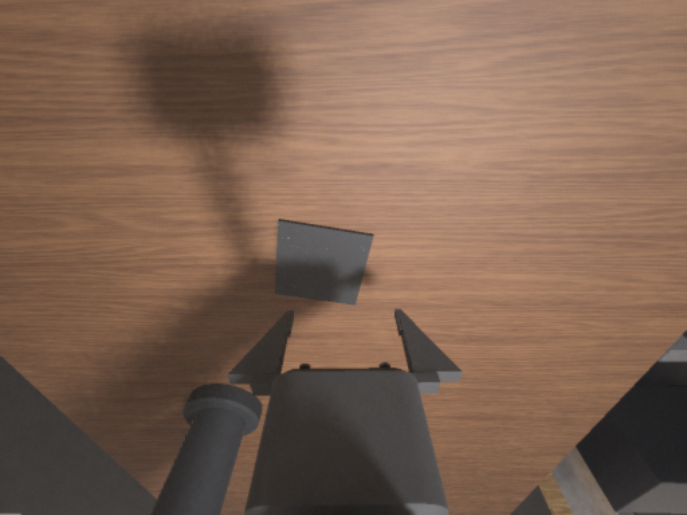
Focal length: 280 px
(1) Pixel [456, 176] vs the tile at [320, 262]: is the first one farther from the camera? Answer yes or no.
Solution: No.
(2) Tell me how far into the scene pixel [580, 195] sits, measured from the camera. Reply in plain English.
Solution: Somewhere near 193 mm.
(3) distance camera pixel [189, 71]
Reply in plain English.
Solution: That's 158 mm.
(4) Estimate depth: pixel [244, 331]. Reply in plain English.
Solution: Close to 277 mm.
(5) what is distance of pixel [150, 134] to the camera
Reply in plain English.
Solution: 177 mm or so.
